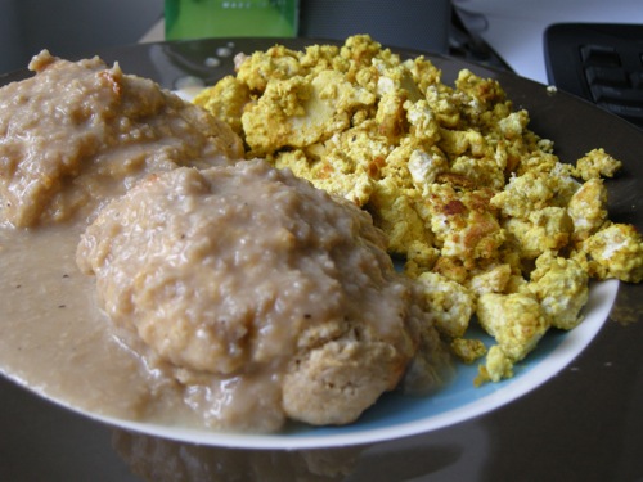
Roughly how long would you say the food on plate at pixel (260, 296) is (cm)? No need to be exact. Around 9 centimeters long.
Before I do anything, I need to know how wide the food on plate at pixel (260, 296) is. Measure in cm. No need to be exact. Around 6 centimeters across.
